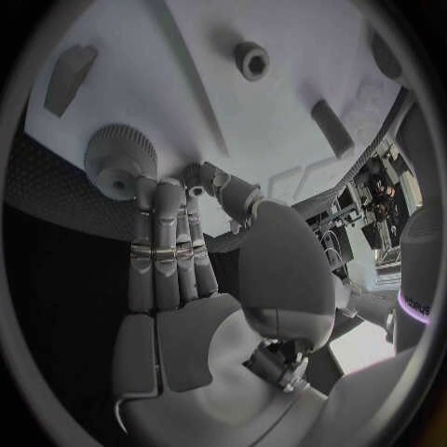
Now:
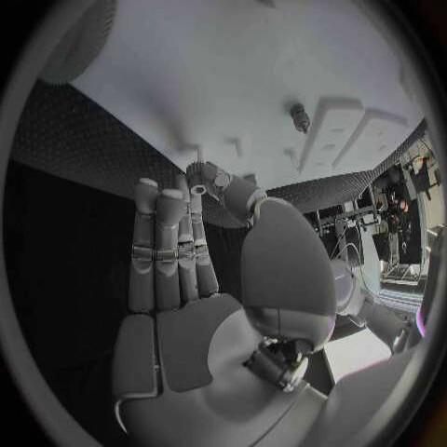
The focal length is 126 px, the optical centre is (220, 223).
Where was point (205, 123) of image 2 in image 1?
[202, 204]
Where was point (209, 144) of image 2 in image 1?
[204, 212]
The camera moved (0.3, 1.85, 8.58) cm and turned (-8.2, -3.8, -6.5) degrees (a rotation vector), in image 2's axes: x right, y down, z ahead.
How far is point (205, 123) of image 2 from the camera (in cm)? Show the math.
Match in image 1: (202, 204)
Lens distortion: too large to triangulate
Depth by eye ≈ 9.5 cm
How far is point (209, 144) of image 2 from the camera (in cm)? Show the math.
Match in image 1: (204, 212)
Lens distortion: too large to triangulate
Depth by eye ≈ 11.9 cm
